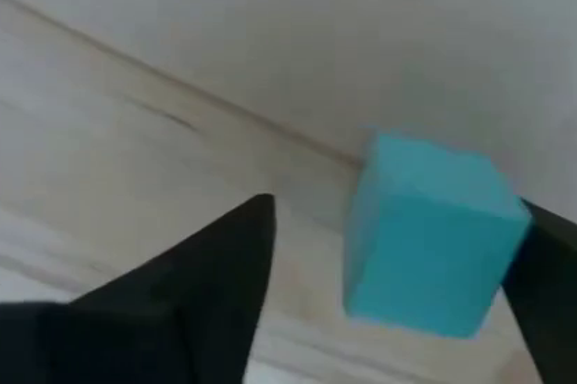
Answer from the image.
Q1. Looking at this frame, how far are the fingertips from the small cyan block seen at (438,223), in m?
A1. 0.026

